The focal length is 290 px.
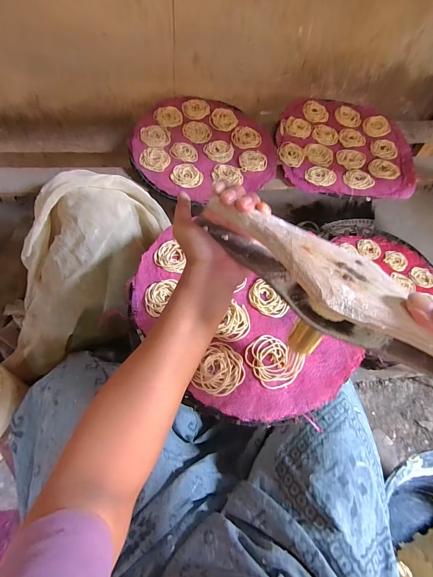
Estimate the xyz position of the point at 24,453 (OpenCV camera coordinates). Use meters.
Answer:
(-0.314, 0.270, 0.474)

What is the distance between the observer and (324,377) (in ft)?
1.248

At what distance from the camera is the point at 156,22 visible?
800mm

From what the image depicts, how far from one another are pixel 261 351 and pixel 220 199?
215mm

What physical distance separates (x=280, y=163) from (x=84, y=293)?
21.87 inches

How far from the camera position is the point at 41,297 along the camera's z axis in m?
0.641

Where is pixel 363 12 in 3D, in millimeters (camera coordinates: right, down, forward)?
(411, -770, 810)

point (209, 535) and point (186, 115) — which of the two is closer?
point (209, 535)

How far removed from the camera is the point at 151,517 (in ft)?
1.236

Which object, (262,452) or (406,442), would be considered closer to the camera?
(262,452)

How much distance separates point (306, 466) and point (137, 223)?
53.0 centimetres

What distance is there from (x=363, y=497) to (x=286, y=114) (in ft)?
2.915

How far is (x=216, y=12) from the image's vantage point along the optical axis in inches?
31.25

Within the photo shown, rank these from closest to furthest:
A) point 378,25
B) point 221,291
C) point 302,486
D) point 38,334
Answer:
point 221,291 → point 302,486 → point 38,334 → point 378,25

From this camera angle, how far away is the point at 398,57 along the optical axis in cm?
90.2

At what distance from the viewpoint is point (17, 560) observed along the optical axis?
188 mm

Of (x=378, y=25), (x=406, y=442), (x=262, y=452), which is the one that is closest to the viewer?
(x=262, y=452)

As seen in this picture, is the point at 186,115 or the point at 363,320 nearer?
the point at 363,320

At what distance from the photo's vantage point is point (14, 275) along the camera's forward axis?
898 mm

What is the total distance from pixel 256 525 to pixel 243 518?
0.019 meters

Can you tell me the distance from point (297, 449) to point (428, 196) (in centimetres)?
131.9

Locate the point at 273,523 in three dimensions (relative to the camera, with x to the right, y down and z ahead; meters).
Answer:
(0.074, 0.306, 0.377)

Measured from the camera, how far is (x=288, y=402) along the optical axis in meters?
0.359
